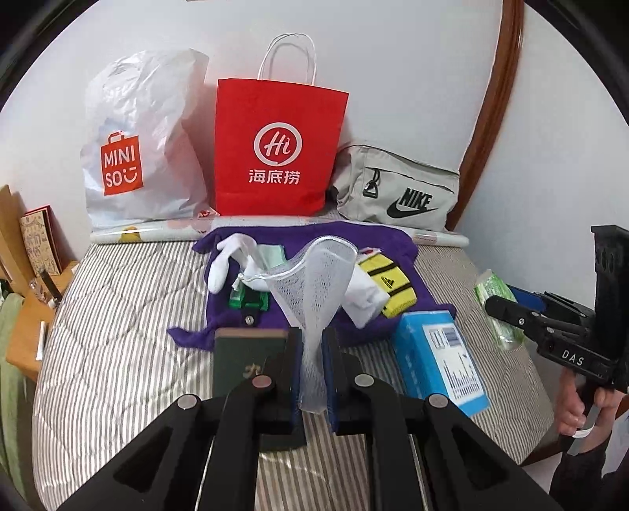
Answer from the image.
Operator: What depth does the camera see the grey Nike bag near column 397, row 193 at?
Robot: 47.3 centimeters
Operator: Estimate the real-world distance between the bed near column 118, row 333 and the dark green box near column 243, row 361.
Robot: 20.3 centimeters
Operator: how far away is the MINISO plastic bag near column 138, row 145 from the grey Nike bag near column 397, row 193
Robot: 49.8 centimeters
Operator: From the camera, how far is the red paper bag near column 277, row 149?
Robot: 38.7 centimeters
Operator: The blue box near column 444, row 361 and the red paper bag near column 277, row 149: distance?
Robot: 41.8 centimeters
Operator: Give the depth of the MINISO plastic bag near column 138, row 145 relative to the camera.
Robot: 25.9 centimeters
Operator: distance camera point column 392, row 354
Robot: 31.2 centimeters
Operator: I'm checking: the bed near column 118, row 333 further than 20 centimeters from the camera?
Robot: yep
